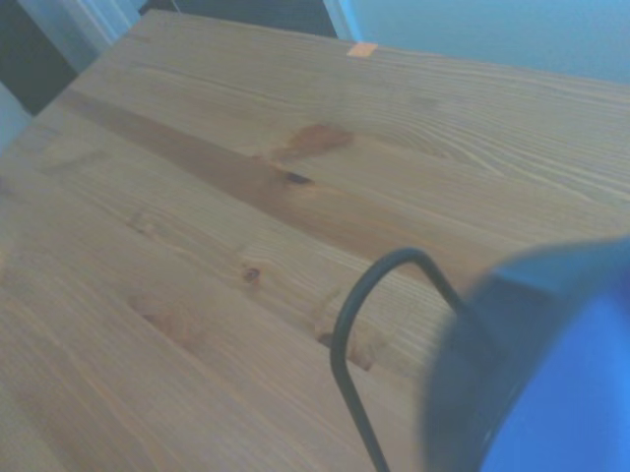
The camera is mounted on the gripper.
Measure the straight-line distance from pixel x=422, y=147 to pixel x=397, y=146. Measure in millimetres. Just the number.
18
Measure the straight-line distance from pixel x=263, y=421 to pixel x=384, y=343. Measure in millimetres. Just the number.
74
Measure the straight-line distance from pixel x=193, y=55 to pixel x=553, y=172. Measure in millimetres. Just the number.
369
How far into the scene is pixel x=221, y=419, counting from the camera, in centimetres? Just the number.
32.1
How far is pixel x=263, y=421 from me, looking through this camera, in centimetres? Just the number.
31.1
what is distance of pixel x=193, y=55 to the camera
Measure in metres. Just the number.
0.574
